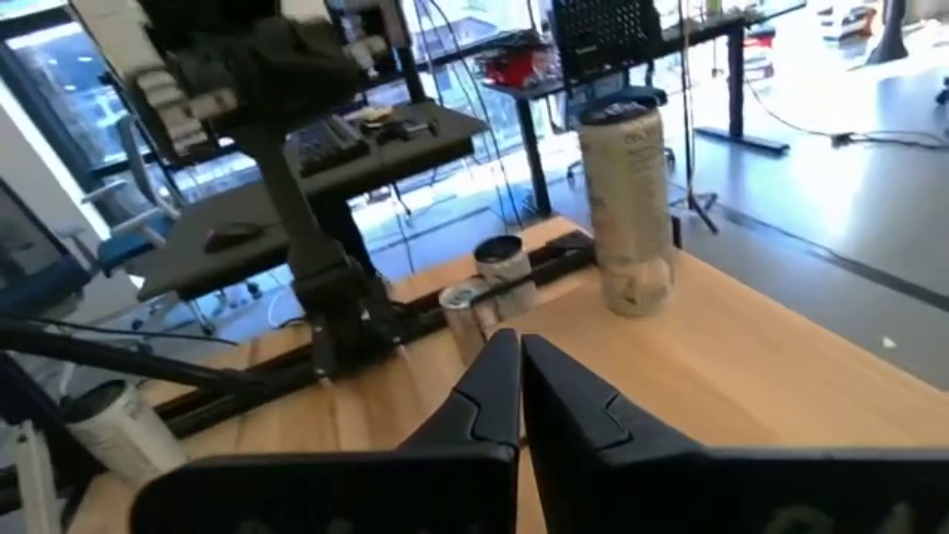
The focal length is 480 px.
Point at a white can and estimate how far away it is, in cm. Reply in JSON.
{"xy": [620, 126], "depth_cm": 31.1}
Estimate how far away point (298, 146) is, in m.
1.17
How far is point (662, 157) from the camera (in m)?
0.32
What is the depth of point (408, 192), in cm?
365.0
